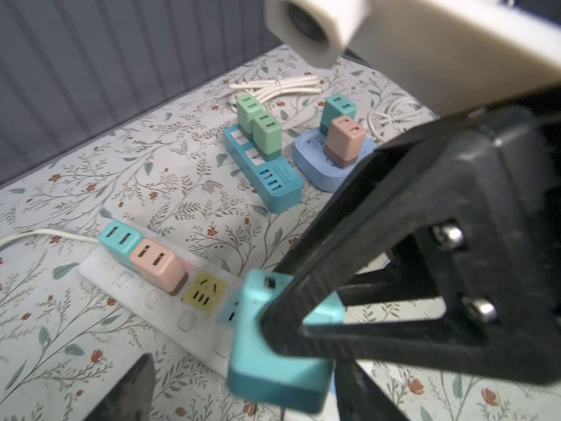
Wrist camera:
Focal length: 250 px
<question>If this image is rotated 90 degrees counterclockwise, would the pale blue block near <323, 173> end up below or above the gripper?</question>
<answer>Above</answer>
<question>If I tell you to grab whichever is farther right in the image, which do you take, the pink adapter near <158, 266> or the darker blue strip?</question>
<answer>The darker blue strip</answer>
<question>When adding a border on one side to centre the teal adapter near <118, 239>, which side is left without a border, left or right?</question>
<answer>Right</answer>
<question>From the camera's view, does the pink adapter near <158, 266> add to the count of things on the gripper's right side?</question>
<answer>No</answer>
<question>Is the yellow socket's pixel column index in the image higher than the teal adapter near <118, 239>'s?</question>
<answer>Yes</answer>
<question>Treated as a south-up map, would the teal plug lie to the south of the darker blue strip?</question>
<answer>No</answer>
